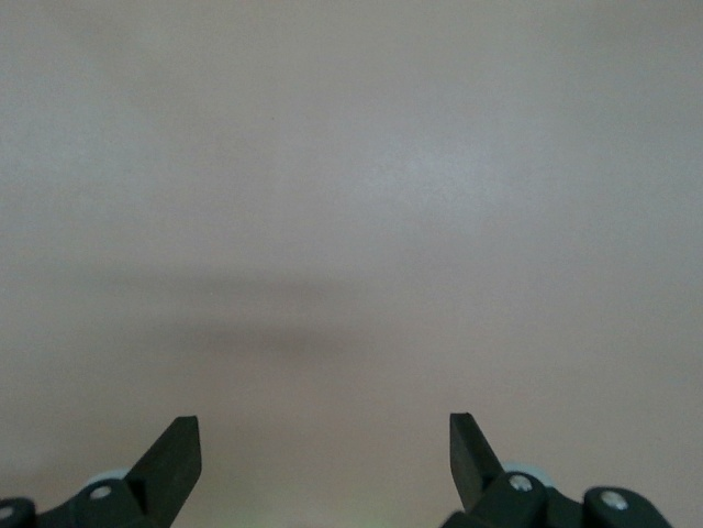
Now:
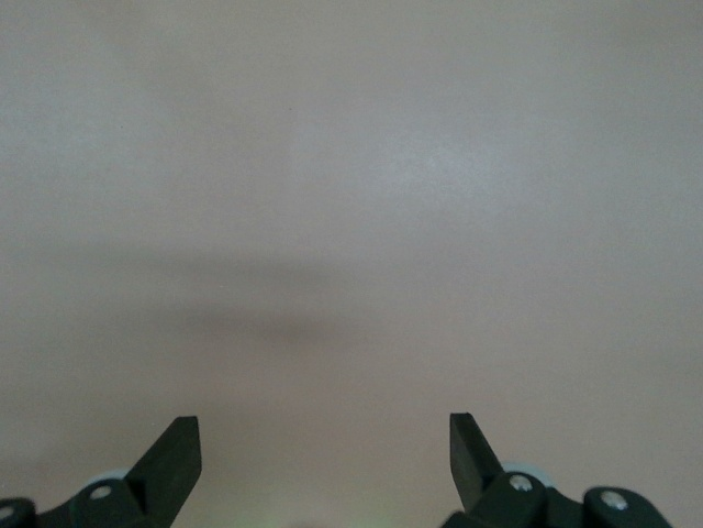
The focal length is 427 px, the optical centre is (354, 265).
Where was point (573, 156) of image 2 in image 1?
[551, 154]
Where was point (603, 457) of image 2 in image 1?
[595, 450]
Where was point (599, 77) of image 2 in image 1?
[572, 76]
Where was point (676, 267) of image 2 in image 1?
[657, 260]
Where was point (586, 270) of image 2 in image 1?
[569, 265]
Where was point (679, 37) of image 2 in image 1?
[648, 36]
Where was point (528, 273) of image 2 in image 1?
[512, 270]
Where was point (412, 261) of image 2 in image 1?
[397, 262]
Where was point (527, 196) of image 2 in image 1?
[508, 194]
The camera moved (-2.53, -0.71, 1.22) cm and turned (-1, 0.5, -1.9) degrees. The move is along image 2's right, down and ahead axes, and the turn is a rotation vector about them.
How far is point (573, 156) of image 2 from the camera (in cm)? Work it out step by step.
Match in image 1: (551, 154)
Lens distortion: small
Without the rotation = (551, 154) rotated by (1, -0.5, 1.9) degrees = (551, 153)
Disparity in x = 551 - 573 = -22 px
Pixels from centre = 551 - 354 = 197 px
Depth = (focal length · move right - pixels from centre · move ahead) / disparity = (427 · (-2.53) - 197 · 1.22) / (-22) = (-1080.31 - 240.34) / (-22) = -1320.65 / (-22) = 60.0 cm
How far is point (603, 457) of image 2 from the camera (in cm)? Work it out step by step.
Match in image 1: (595, 450)
Lens distortion: small
Without the rotation = (595, 450) rotated by (1, -0.5, 1.9) degrees = (582, 448)
Disparity in x = 582 - 603 = -21 px
Pixels from centre = 582 - 354 = 228 px
Depth = (focal length · move right - pixels from centre · move ahead) / disparity = (427 · (-2.53) - 228 · 1.22) / (-21) = (-1080.31 - 278.16) / (-21) = -1358.47 / (-21) = 64.7 cm
